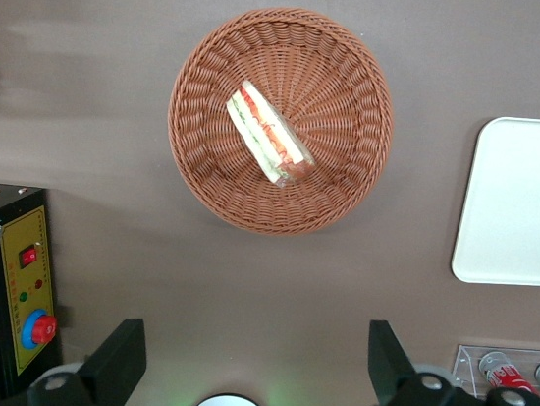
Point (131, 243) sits 61.6 cm from the camera.
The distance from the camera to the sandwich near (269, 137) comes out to 45.7 cm.
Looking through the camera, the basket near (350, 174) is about 53.9 cm away.
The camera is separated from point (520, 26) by 49.8 cm.
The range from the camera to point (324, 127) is 53.2 cm.
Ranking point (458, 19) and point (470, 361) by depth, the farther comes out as point (470, 361).
